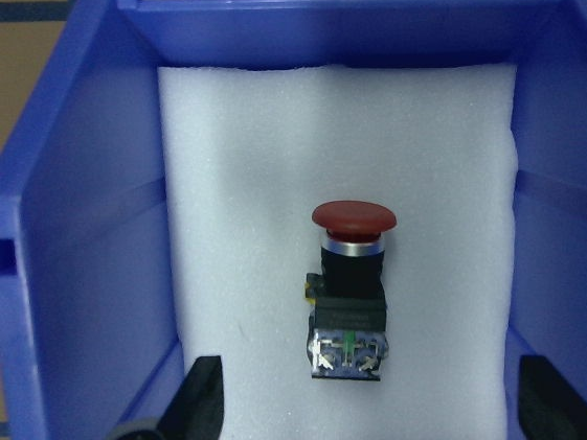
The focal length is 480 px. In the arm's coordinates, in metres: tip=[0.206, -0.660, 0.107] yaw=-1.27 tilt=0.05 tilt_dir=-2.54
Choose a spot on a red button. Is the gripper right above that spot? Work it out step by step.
Red button: at (350, 221)
Where the gripper would land: (364, 304)
Error right in the image ≈ -0.005 m
Error up in the image ≈ 0.037 m
Image right, in the arm's axes = (cos(yaw), sin(yaw)) = (cos(-1.27), sin(-1.27)) = (0.296, -0.955)
Image up, in the arm's axes = (-sin(yaw), cos(yaw)) = (0.955, 0.296)
Move = error right × image right + error up × image up = -0.005 × (0.296, -0.955) + 0.037 × (0.955, 0.296) = (0.034, 0.016) m
Target = tip + move = (0.206, -0.660) + (0.034, 0.016) = (0.240, -0.644) m
Length of the move = √(0.034² + 0.016²) = 0.038 m
Lined up (within 0.02 m)? 0.038 ≥ 0.02, so no
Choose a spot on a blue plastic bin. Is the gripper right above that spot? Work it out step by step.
Blue plastic bin: at (91, 361)
Where the gripper would land: (364, 304)
Error right in the image ≈ -0.099 m
Error up in the image ≈ -0.003 m
Image right, in the arm's axes = (cos(yaw), sin(yaw)) = (cos(-1.27), sin(-1.27)) = (0.296, -0.955)
Image up, in the arm's axes = (-sin(yaw), cos(yaw)) = (0.955, 0.296)
Move = error right × image right + error up × image up = -0.099 × (0.296, -0.955) + (-0.003) × (0.955, 0.296) = (-0.032, 0.094) m
Target = tip + move = (0.206, -0.660) + (-0.032, 0.094) = (0.174, -0.566) m
Length of the move = √((-0.032)² + 0.094²) = 0.099 m
Lined up (within 0.02 m)? 0.099 ≥ 0.02, so no
